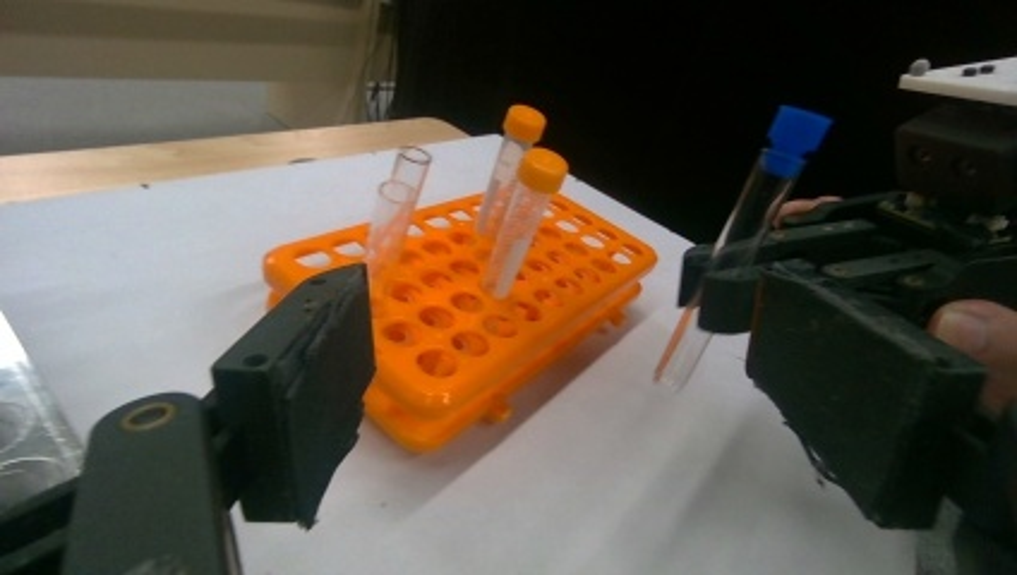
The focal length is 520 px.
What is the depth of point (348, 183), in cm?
43.8
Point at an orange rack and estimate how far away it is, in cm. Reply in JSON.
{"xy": [464, 343], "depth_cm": 24.8}
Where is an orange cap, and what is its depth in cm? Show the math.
Location: (540, 173)
Edge pixels: (520, 162), (562, 178)
Span in the image = sqrt((562 - 520)^2 + (178 - 162)^2) = 45 px
True span ≈ 2.0 cm
Distance from the camera = focal length * true span / span in the image = 520 * 2.0 / 45 = 23.1 cm
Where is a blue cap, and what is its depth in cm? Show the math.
Location: (799, 125)
Edge pixels: (770, 131), (809, 150)
Span in the image = sqrt((809 - 770)^2 + (150 - 131)^2) = 43 px
True span ≈ 1.4 cm
Distance from the camera = focal length * true span / span in the image = 520 * 1.4 / 43 = 16.9 cm
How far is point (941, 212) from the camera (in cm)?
20.3
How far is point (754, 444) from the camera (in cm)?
31.6
